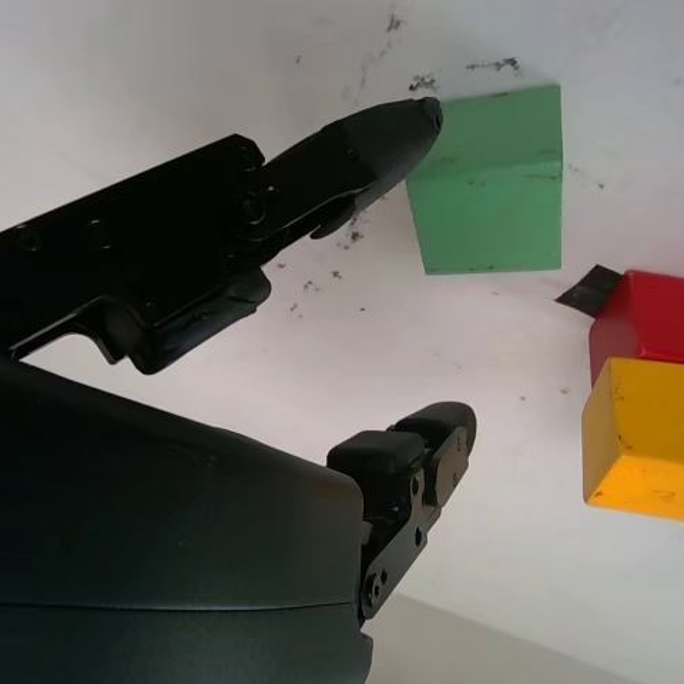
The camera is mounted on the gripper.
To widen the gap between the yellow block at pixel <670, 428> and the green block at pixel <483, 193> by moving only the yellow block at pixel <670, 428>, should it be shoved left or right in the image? right
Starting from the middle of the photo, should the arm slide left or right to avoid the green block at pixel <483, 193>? left
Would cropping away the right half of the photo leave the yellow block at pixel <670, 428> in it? no
